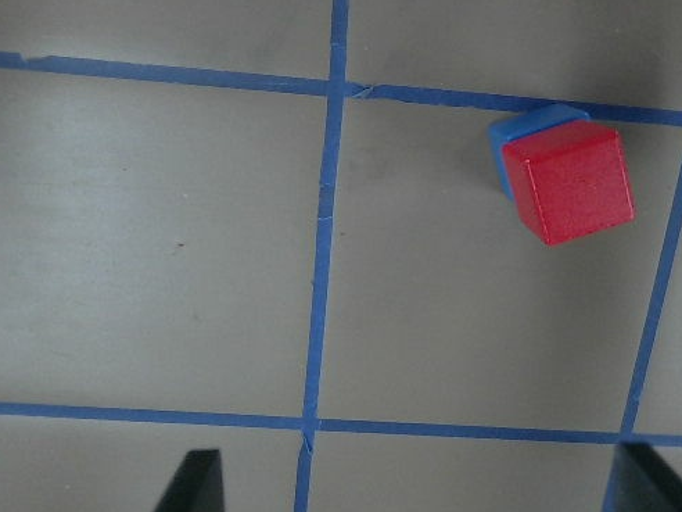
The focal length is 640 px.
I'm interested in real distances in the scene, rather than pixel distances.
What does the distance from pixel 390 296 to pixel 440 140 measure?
0.11m

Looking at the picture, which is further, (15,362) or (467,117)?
(15,362)

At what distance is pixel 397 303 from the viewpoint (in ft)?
1.47

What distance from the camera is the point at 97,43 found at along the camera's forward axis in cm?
38.9

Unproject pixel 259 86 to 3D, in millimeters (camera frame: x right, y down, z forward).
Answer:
(-50, -105, 399)

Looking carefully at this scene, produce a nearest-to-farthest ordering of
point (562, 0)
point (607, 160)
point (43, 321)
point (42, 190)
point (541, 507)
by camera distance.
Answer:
point (607, 160)
point (562, 0)
point (42, 190)
point (43, 321)
point (541, 507)

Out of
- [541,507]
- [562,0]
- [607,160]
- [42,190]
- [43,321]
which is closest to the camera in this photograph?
[607,160]

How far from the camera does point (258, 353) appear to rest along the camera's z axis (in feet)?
1.50

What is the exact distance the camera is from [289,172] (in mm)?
416

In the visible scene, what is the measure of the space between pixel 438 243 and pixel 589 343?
13.6 centimetres

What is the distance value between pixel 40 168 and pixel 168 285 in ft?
0.36

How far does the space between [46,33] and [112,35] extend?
39mm

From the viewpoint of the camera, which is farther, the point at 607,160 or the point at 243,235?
the point at 243,235

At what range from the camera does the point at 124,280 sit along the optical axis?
0.44 metres

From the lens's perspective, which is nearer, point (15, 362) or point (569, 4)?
point (569, 4)

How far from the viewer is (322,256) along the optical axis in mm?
435

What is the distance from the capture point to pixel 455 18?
387 millimetres

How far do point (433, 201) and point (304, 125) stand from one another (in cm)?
9.8

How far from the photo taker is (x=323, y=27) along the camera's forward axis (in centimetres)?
38.8

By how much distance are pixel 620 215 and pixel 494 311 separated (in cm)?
13.9

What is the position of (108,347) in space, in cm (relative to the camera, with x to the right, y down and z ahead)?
(-15.9, 6.3, 45.3)

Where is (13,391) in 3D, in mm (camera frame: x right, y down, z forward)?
(-228, 95, 463)

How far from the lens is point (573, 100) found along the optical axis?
1.326ft
